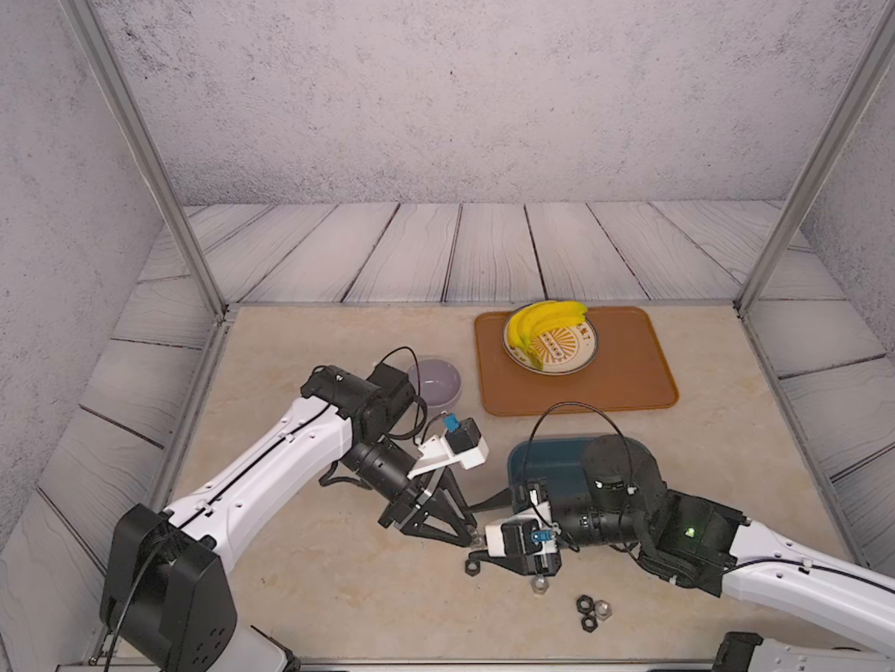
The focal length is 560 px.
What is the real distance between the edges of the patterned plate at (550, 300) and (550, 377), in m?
0.159
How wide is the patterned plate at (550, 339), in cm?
20.5
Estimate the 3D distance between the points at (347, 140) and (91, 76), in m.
0.395
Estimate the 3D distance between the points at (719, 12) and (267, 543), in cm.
107.2
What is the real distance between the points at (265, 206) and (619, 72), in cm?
67.9
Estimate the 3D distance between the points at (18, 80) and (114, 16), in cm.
20.0
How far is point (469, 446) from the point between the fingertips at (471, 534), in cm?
11.8
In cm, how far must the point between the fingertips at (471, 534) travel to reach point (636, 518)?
20.0
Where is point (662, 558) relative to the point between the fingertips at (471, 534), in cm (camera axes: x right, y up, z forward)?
18.0, 1.7, -11.9
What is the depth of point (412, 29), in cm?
84.9
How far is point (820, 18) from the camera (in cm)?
83.5
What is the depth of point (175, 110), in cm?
93.4
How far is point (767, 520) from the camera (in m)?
0.918
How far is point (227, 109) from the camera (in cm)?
93.5
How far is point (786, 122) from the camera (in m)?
0.953
